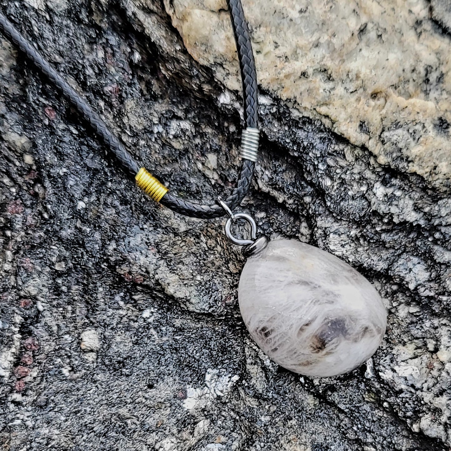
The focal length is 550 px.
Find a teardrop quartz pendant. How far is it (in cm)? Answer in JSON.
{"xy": [310, 310], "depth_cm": 7.9}
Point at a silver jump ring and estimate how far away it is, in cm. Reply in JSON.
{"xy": [252, 229], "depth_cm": 8.6}
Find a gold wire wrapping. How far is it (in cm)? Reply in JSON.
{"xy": [150, 185], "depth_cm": 8.2}
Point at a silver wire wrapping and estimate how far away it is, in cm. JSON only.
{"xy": [250, 143], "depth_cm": 8.0}
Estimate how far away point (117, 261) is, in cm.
8.8
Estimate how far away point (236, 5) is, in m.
0.075
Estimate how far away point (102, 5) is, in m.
0.083
